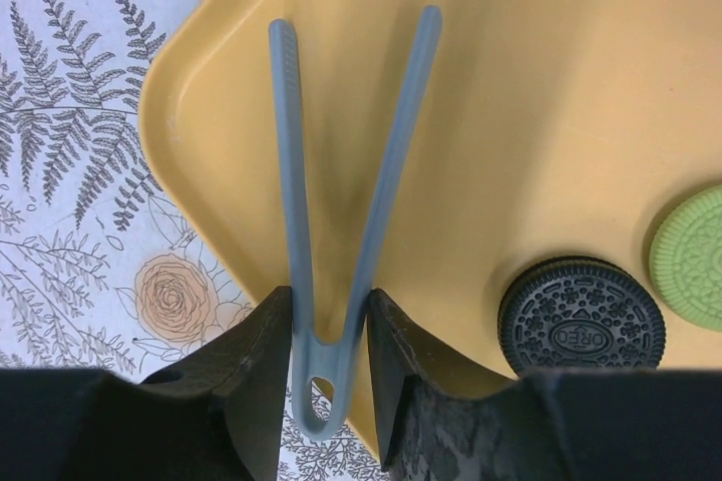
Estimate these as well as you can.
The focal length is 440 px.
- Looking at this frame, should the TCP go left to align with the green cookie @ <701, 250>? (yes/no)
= no
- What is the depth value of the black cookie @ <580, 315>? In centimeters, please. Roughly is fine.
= 13
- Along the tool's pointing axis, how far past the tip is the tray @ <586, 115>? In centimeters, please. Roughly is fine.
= 3
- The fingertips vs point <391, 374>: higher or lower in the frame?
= higher
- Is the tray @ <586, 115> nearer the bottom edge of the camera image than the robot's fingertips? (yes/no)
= no
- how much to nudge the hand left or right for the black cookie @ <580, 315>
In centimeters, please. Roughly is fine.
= 8 right
